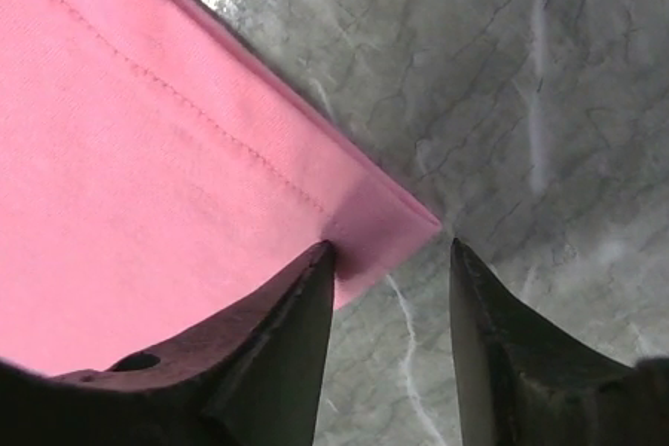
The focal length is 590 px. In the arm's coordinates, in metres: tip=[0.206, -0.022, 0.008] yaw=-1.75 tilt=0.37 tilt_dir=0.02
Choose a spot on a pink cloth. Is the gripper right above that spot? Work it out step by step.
Pink cloth: pixel (125, 174)
Spot straight below the gripper: (390, 255)
Gap right in the image ≈ -0.065 m
Gap up in the image ≈ 0.022 m
Image right, in the arm's axes = (cos(yaw), sin(yaw)) = (cos(-1.75), sin(-1.75)) = (-0.178, -0.984)
Image up, in the arm's axes = (-sin(yaw), cos(yaw)) = (0.984, -0.178)
Move = gap right × image right + gap up × image up = -0.065 × (-0.178, -0.984) + 0.022 × (0.984, -0.178) = (0.033, 0.060) m
New position = tip + move = (0.206, -0.022) + (0.033, 0.060) = (0.239, 0.038) m
Distance to move = √(0.033² + 0.060²) = 0.068 m
Lined up (within 0.02 m)? 0.068 ≥ 0.02, so no
